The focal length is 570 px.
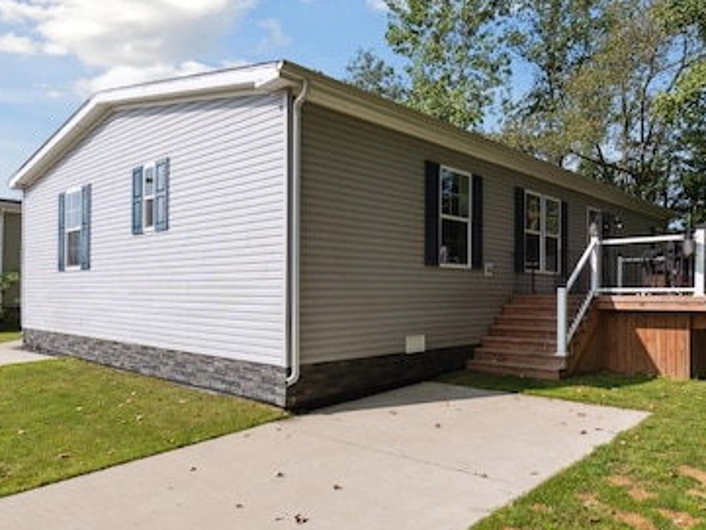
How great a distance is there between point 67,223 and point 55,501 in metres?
8.13

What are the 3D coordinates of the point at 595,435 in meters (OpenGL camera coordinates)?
(2.31, -1.64, -5.57)

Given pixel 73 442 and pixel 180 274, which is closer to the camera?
pixel 73 442

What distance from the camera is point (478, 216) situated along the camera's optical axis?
31.8 feet

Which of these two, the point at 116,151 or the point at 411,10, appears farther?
the point at 411,10

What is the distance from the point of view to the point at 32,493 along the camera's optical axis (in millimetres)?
3985

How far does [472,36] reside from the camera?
953 inches

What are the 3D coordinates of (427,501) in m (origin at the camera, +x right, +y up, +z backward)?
(0.50, -1.64, -3.93)

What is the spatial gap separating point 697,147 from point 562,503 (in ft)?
66.7

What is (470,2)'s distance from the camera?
23873 millimetres

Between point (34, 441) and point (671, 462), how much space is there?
18.6 ft

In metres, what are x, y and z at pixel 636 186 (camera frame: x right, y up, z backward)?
(10.41, 2.87, -21.91)

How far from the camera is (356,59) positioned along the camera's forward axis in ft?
97.2

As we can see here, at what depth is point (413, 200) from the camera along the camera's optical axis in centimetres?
836

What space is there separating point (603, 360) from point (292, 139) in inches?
253

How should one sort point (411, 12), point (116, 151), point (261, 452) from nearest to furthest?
point (261, 452), point (116, 151), point (411, 12)

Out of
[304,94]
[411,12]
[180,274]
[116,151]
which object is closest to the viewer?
[304,94]

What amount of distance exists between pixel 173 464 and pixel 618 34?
2091 cm

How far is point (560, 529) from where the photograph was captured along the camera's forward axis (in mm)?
3452

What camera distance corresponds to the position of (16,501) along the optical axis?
3.84 m

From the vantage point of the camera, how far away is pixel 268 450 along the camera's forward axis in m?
5.08

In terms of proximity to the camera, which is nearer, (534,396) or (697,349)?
(534,396)

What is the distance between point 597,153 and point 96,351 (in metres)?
19.2
